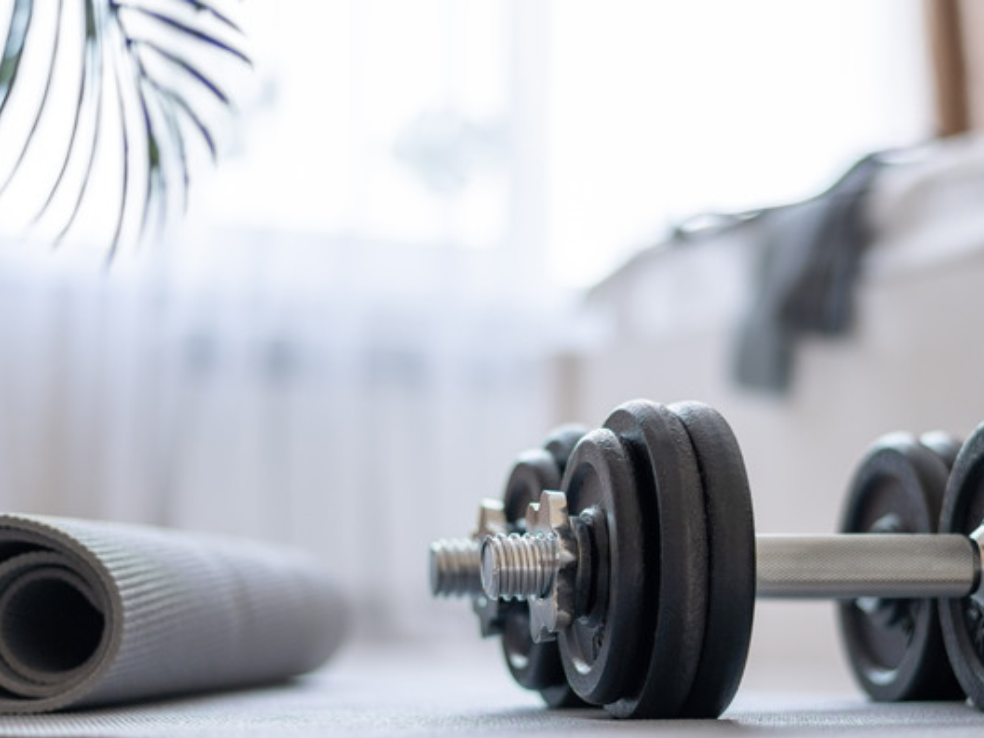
the surface at column 25, row 608 distance from viewpoint ... 1.4 m
closer to camera (the dumbbell at column 705, row 563 vs the surface at column 858, row 356) ... The dumbbell at column 705, row 563
the black weight plate at column 668, row 558 depth value ... 1.2 m
